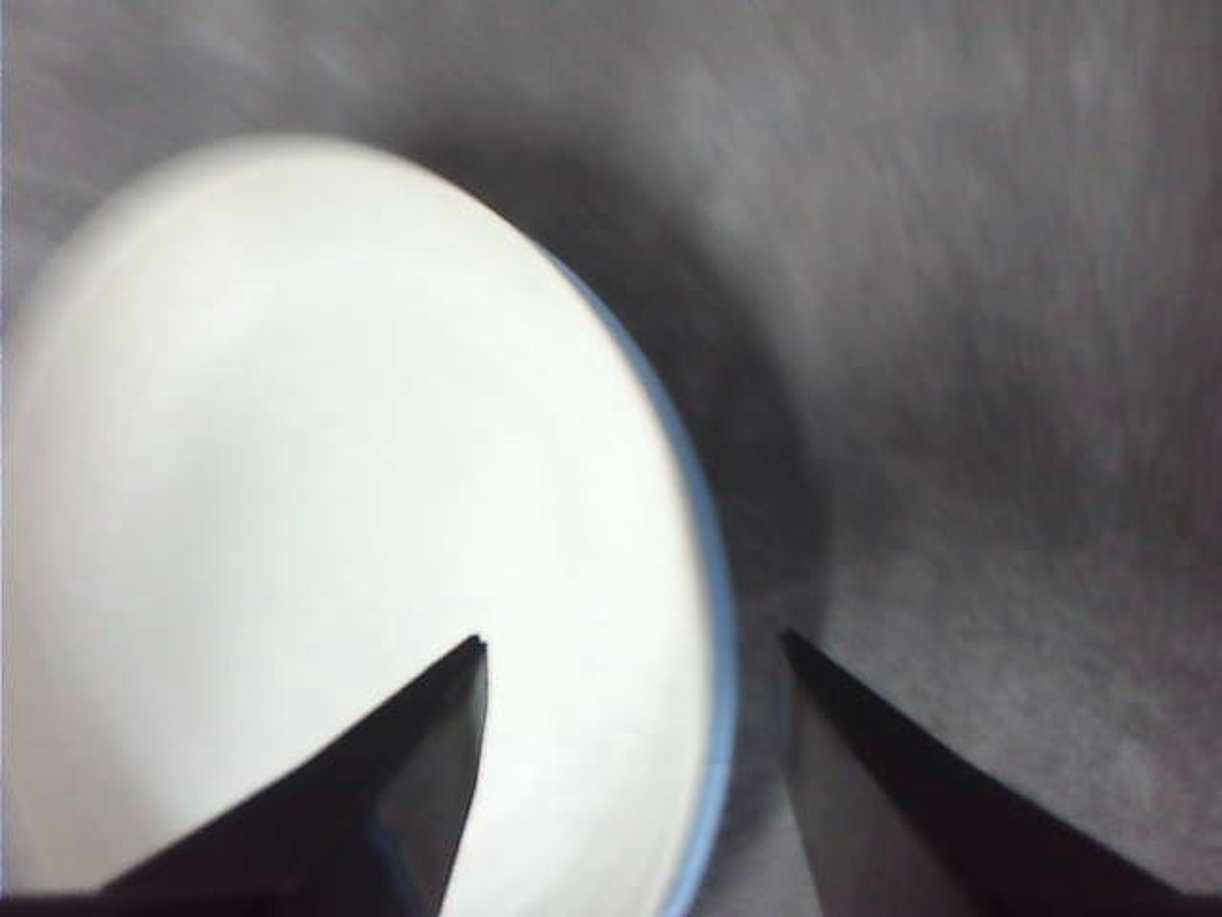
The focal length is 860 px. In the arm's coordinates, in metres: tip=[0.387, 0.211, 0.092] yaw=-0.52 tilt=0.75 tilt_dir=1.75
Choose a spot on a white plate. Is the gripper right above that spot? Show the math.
White plate: at (327, 537)
Going straight down, the gripper lands at: (728, 655)
Offset right in the picture ~ -0.111 m
Offset up in the picture ~ 0.024 m
Picture right, in the arm's axes = (cos(yaw), sin(yaw)) = (cos(-0.52), sin(-0.52)) = (0.868, -0.497)
Picture up, in the arm's axes = (-sin(yaw), cos(yaw)) = (0.497, 0.868)
Move = offset right * picture right + offset up * picture up = -0.111 * (0.868, -0.497) + 0.024 * (0.497, 0.868) = (-0.084, 0.076) m
Target = tip + move = (0.387, 0.211) + (-0.084, 0.076) = (0.303, 0.287) m
Length of the move = sqrt((-0.084)**2 + 0.076**2) = 0.113 m
Lined up (within 0.02 m)? 0.113 >= 0.02, so no
